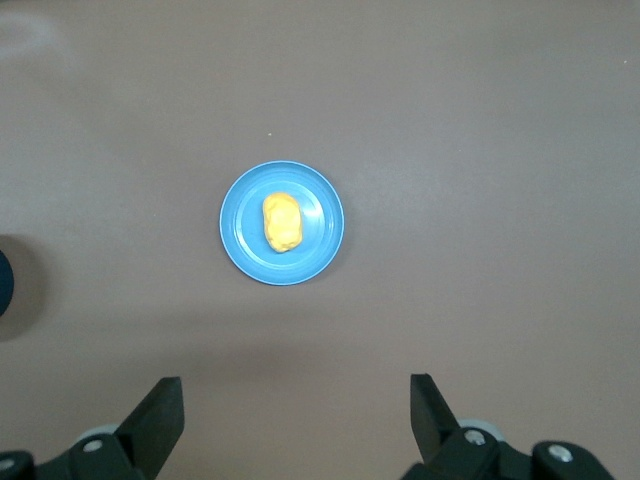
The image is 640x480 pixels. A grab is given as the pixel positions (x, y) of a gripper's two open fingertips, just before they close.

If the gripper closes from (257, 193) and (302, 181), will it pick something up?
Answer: No

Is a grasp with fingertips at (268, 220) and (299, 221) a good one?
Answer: No

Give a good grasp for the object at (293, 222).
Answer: [[259, 224], [308, 220]]

